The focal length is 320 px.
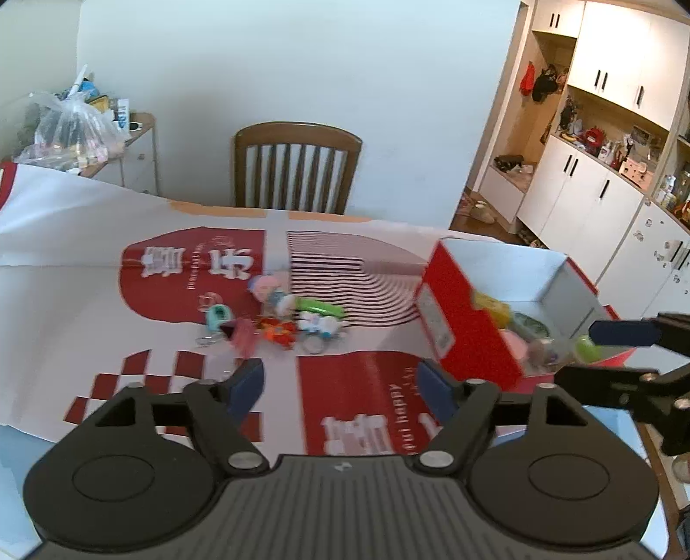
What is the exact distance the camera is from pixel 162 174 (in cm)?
107.9

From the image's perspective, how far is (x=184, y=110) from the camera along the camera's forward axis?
950 mm

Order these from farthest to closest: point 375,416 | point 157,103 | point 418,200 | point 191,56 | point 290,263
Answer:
point 418,200 → point 157,103 → point 191,56 → point 290,263 → point 375,416

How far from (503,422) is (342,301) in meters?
0.35

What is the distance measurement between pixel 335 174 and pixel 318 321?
96.2 cm

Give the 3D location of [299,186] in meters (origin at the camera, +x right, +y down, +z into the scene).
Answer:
(-0.176, -0.365, 1.225)

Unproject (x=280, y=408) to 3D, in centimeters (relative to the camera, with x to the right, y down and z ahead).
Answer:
(-6.4, 12.8, 30.3)

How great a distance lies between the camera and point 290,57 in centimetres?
91.2

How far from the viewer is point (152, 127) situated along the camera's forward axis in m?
0.93

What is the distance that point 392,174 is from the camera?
4.205 feet

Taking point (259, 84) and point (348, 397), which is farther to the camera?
point (259, 84)

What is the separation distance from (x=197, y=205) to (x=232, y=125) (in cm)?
63.6

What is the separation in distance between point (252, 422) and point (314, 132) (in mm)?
1040

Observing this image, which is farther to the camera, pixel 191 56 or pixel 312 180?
pixel 312 180

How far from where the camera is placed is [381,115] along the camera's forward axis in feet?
3.64

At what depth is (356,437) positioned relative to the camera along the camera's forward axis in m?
0.29

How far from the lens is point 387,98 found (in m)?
1.07

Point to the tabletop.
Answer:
[61,276]
